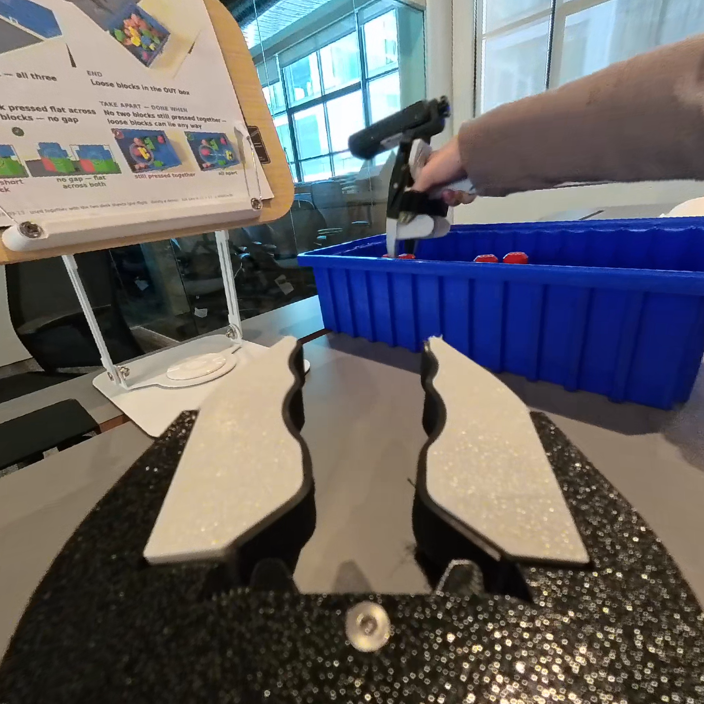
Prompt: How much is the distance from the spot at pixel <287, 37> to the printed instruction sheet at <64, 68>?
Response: 539.8 centimeters

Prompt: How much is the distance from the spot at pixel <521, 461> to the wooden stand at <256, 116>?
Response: 47.7 centimeters

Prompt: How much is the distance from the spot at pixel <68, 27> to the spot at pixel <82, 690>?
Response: 45.4 centimeters

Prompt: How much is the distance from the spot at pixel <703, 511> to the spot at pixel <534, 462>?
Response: 18.4 centimeters

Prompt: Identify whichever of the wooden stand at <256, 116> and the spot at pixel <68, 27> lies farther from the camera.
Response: the wooden stand at <256, 116>

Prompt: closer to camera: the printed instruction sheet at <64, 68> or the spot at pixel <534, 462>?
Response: the spot at pixel <534, 462>

